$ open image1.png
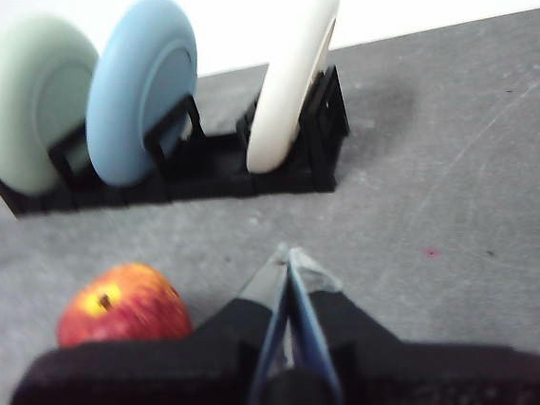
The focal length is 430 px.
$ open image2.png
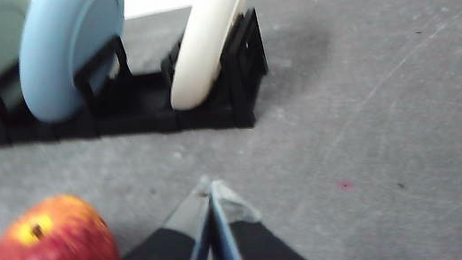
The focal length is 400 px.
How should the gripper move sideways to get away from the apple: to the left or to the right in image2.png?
right
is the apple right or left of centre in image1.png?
left
